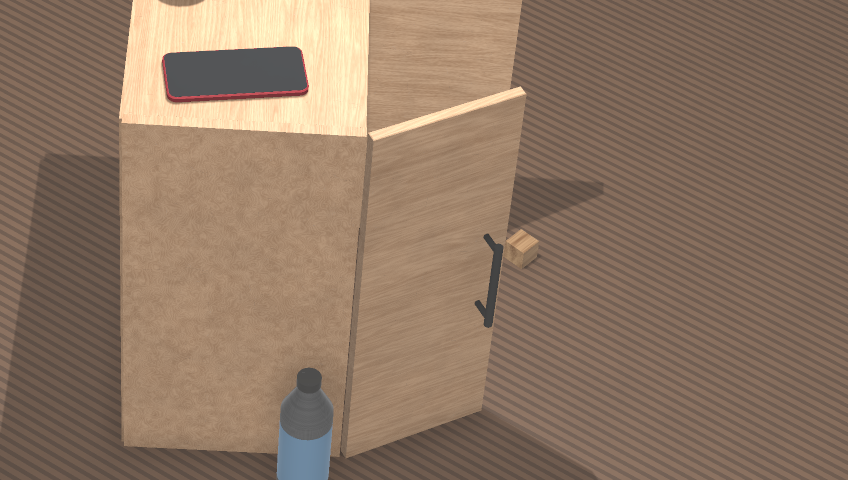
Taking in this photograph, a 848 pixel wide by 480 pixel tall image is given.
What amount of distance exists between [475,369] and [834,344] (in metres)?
0.53

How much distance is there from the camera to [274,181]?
2.99 m

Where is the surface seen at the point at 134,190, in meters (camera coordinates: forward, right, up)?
(3.002, -0.329, 0.056)

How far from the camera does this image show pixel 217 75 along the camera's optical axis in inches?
117.30

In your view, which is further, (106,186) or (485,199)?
(106,186)

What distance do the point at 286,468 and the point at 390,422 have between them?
0.16 m

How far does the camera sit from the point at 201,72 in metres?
2.98

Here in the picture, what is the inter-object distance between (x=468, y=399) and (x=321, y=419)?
26.0 cm

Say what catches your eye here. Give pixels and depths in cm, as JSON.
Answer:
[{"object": "cube", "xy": [521, 249], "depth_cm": 357.6}]

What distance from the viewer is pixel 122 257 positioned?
10.145 ft

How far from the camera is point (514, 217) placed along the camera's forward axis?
144.22 inches

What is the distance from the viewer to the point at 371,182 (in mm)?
2987

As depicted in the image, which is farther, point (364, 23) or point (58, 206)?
point (58, 206)

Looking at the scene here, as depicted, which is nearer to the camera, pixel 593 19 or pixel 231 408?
pixel 231 408

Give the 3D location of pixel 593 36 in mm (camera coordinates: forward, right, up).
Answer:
(3939, 252, 303)

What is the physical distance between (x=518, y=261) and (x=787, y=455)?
0.46 m

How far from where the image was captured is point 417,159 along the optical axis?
9.836 ft

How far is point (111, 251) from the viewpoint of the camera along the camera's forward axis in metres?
3.56
